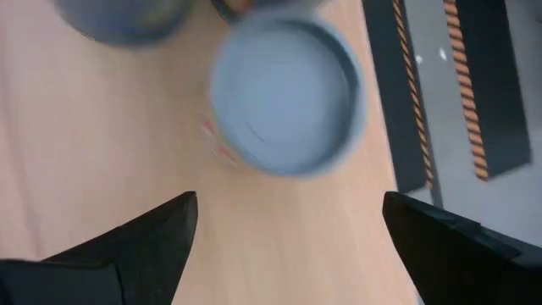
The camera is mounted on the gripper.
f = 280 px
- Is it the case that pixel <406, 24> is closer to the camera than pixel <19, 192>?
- no
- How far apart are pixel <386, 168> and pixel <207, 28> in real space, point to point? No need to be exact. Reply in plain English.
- ~0.14 meters
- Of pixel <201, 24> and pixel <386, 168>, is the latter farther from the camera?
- yes
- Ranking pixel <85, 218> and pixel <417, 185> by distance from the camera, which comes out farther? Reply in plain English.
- That would be pixel <417, 185>.
